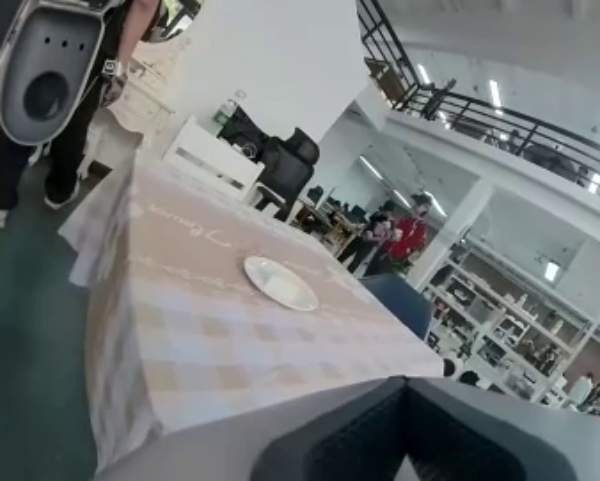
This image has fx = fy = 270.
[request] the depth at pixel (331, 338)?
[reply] Close to 1.4 feet.
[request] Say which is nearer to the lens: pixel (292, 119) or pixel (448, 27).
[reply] The closer one is pixel (292, 119).
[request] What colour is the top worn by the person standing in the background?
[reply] The person in the background is wearing a red top.
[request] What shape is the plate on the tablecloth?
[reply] The plate looks round, though the angle makes it appear oval.
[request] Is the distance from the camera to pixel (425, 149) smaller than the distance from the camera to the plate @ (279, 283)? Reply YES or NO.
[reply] NO
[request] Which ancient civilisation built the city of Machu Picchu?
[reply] Machu Picchu was built by the Inca civilisation.
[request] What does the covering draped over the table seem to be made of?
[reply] It seems to be made of cloth or a thin, flexible fabric-like material.
